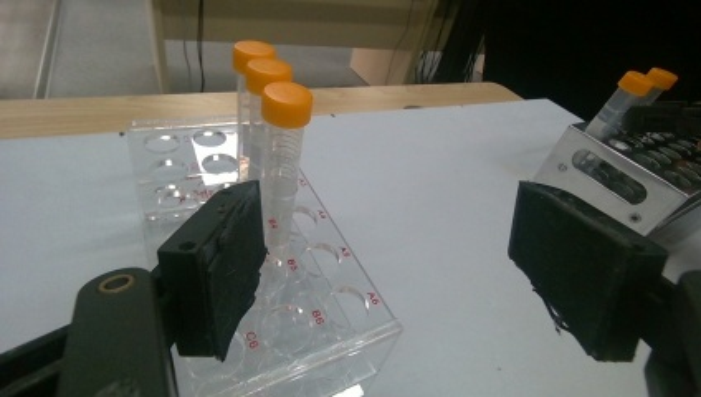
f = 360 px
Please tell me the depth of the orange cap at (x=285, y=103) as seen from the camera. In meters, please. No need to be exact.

The camera is 0.14 m from the orange cap at (x=285, y=103).

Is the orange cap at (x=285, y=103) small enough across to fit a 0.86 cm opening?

nope

